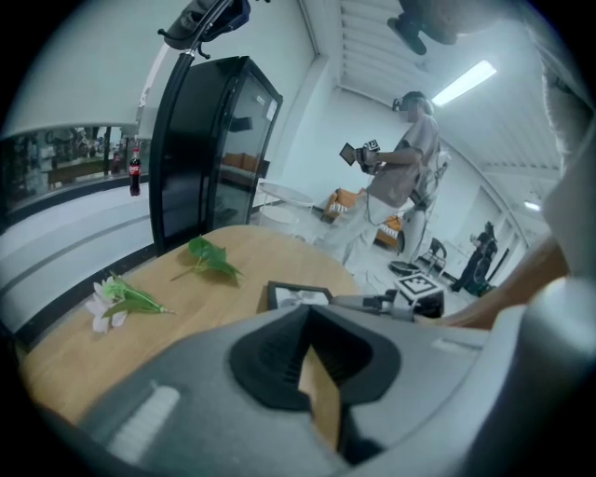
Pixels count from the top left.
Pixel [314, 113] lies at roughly 194 centimeters from the camera.
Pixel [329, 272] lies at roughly 44 centimeters from the camera.
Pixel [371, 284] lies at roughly 132 centimeters from the camera.
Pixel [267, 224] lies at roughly 134 centimeters from the camera.
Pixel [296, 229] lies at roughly 182 centimeters from the camera.
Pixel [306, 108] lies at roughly 165 centimeters from the camera.
